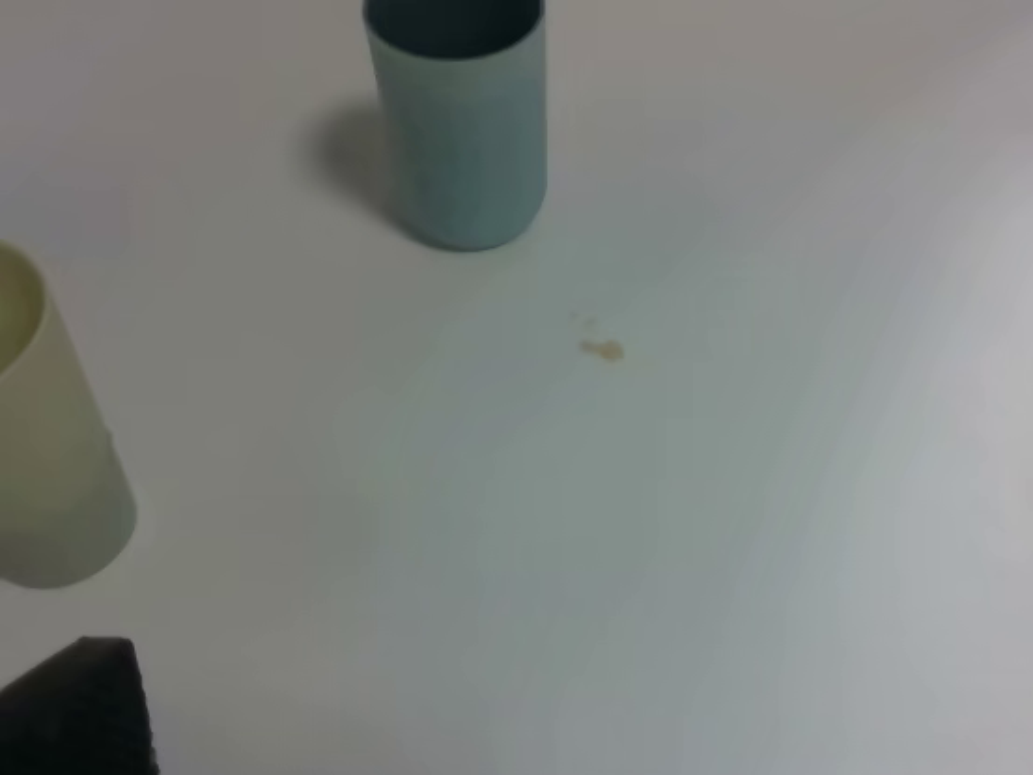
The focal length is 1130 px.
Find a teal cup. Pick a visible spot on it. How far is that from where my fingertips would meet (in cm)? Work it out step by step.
Where the fingertips would meet: pixel (625, 733), depth ≈ 12.0 cm
Teal cup: pixel (458, 116), depth ≈ 43.0 cm
Ahead = object depth - fingertip depth = 43.0 - 12.0 = 31.0 cm
Right of the fingertips ≈ -5.6 cm
Down from the fingertips ≈ -15.5 cm
Straight-line distance = √(ahead² + right² + down²) = √(31.0² + (-5.6)² + (-15.5)²) = 35.1 cm
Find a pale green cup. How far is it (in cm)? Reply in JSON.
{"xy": [47, 450], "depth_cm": 34.2}
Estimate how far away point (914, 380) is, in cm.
46.1
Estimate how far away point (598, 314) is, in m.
0.476
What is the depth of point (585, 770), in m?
0.355
